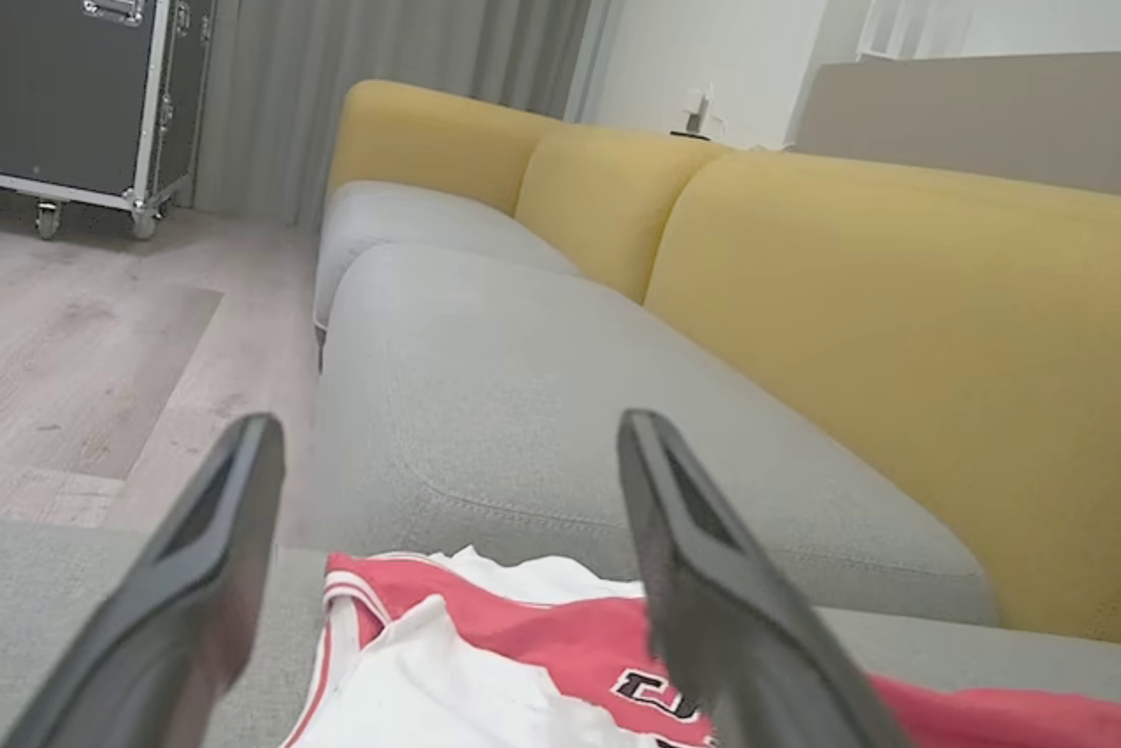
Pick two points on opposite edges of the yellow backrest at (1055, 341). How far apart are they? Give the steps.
Real size ≈ 41.2 cm
Opposite edges: (998, 596), (1089, 193)
Size in the image = √((1089 − 998)² + (596 − 193)²) = 413 px
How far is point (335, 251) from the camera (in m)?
1.956
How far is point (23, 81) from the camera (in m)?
2.315
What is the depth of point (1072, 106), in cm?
119.0
